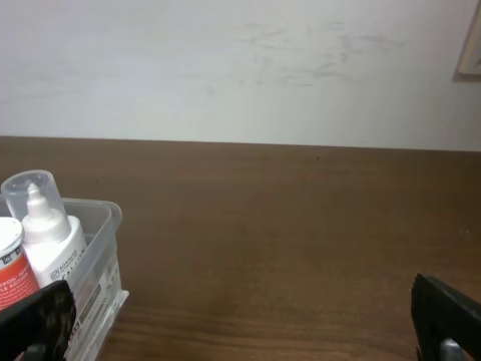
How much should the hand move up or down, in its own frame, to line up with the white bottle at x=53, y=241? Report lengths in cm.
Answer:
It's 5.7 centimetres down.
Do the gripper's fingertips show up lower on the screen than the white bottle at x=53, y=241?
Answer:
Yes.
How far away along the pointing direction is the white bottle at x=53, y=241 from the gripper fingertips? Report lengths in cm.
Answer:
I'd say 10.7 centimetres.
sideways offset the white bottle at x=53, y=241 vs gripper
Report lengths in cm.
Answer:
Should be 11.9 centimetres left.
